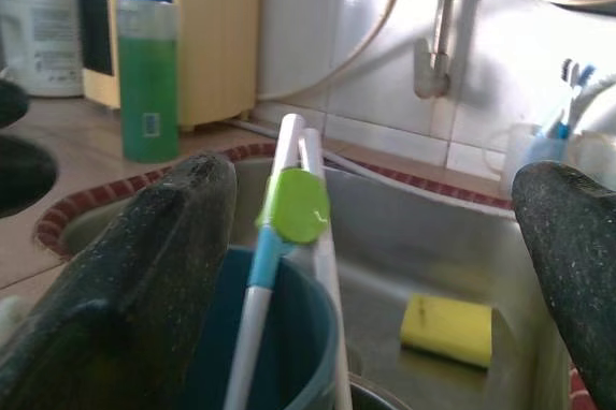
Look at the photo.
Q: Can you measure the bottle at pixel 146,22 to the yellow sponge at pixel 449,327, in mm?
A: 446
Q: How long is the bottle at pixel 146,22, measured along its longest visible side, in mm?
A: 167
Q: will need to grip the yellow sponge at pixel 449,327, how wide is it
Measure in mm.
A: 90
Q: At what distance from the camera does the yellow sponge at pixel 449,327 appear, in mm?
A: 460
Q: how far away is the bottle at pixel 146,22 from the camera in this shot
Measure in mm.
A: 432
